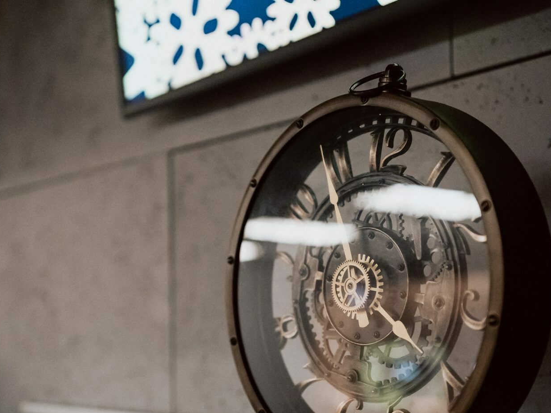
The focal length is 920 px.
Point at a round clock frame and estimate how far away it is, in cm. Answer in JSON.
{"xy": [506, 289], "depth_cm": 62.5}
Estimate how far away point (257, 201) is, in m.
0.81
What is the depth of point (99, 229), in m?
1.23
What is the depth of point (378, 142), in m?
0.72
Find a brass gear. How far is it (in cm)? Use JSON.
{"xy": [350, 286], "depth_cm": 72.3}
